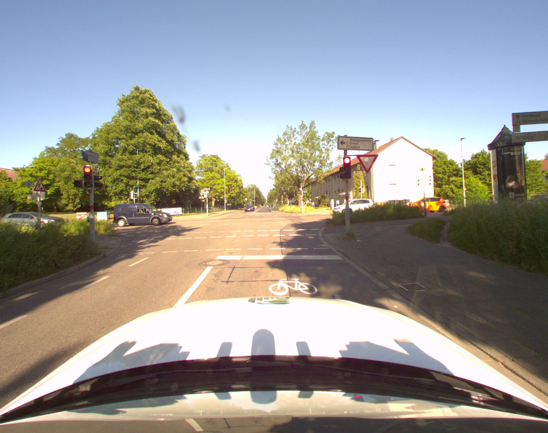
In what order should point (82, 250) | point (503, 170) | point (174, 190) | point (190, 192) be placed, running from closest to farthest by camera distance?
point (82, 250)
point (503, 170)
point (174, 190)
point (190, 192)

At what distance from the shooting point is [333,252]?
772cm

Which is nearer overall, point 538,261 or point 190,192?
point 538,261

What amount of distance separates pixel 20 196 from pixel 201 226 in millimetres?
36964

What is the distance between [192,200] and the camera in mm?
38129

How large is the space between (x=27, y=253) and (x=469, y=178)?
42.2m

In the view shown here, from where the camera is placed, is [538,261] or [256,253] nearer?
[538,261]

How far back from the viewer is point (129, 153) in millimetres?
29429

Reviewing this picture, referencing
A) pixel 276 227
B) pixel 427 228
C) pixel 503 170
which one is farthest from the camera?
pixel 503 170

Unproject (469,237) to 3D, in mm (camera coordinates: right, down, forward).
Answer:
(5185, 545, 7001)

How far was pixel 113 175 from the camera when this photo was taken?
27.6 metres

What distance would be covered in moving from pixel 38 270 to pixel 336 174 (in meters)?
50.6

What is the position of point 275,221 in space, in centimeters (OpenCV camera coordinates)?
(12, 34, 1964)

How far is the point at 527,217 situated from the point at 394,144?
3342cm

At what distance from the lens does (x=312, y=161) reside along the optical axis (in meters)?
35.3

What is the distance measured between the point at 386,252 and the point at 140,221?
18217 mm

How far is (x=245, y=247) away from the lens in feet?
27.6

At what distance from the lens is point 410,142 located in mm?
37096

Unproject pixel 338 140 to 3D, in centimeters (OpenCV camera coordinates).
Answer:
(245, -284, 958)

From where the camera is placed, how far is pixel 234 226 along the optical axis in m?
16.4

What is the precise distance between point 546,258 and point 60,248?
10.5m

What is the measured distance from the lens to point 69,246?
6538mm
